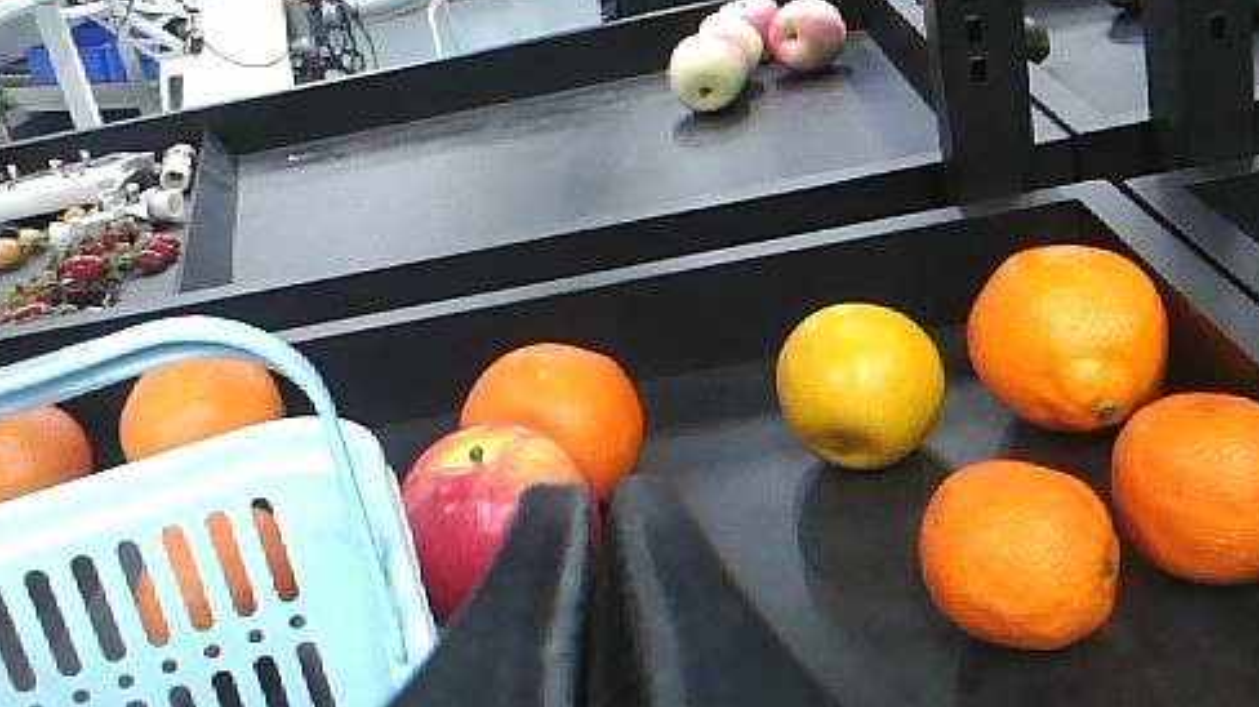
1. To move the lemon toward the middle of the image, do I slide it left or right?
left
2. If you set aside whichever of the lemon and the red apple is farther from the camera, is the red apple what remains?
no
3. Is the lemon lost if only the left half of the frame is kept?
yes
